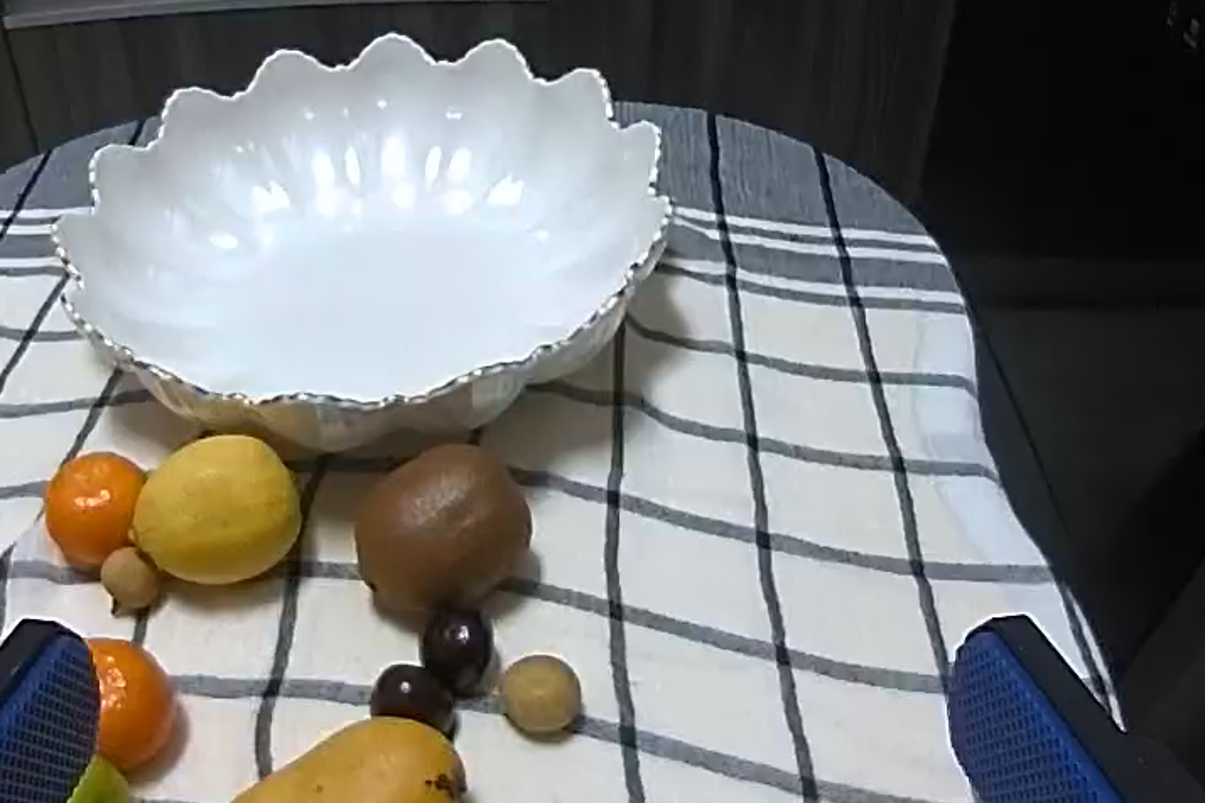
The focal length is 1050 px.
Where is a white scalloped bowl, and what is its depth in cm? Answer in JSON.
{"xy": [365, 252], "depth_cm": 52.8}
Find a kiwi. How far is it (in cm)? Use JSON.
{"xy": [444, 525], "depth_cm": 34.8}
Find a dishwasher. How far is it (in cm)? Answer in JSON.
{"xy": [1183, 108], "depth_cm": 54.4}
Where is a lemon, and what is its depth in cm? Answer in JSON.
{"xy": [216, 508], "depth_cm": 35.2}
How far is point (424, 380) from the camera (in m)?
0.454
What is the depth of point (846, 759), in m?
0.316
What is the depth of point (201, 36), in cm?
101.1
